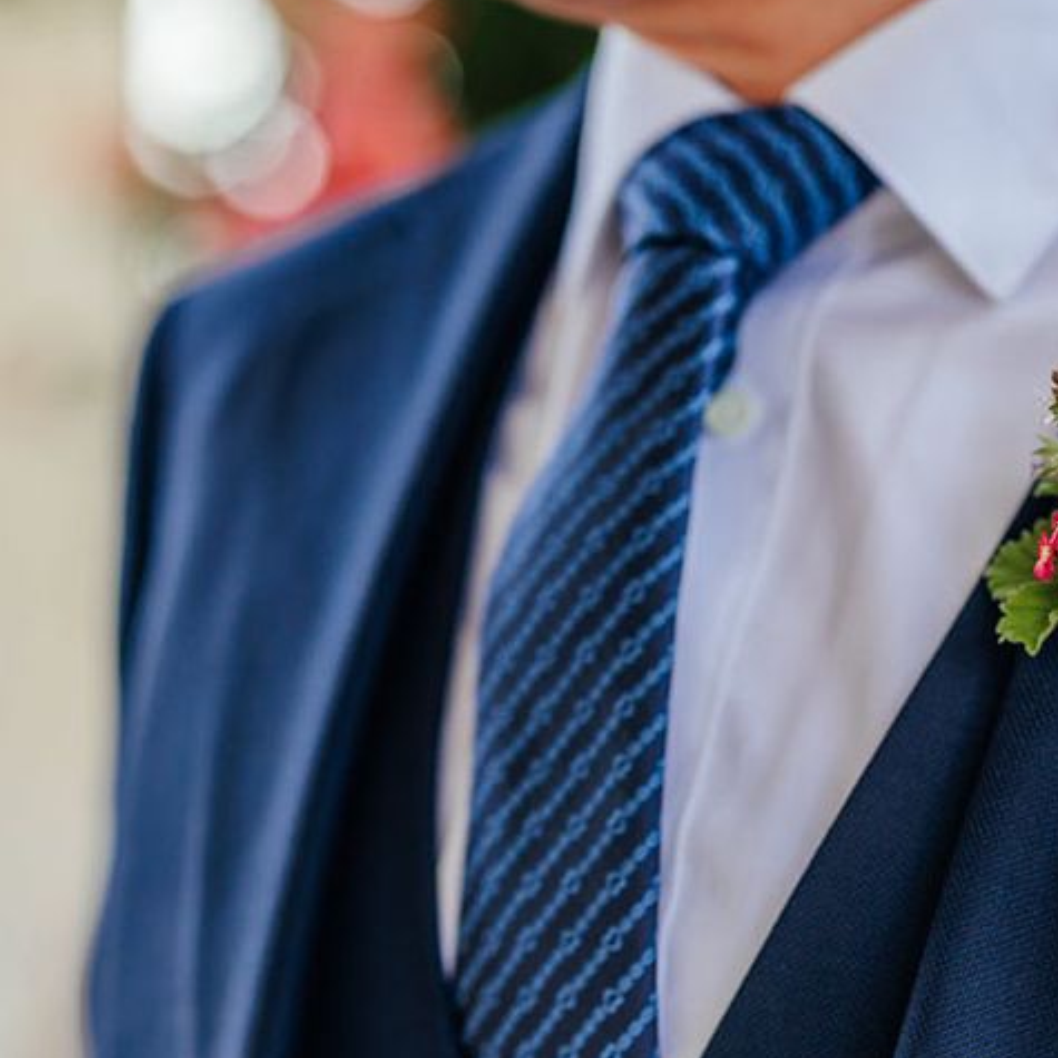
**Question:** Distance from camera: which is greater, the surface at column 918, row 1036 or the surface at column 319, row 762?
**Answer:** the surface at column 319, row 762

**Question:** What depth would a depth sensor at the camera report for the surface at column 620, row 774 (centimetres)?
**Answer:** 85.0 centimeters

**Question:** Are the camera and the tie knot @ column 742, row 188 separated by more than 200 centimeters? (yes/no)
**Answer:** no

**Question:** For this image, determine the depth of the blue striped tie @ column 606, row 687. Measure in centimetres.
**Answer:** 86.1 centimeters

**Question:** What's the camera depth reading for the surface at column 513, row 286 (centimetres)?
**Answer:** 97.0 centimeters

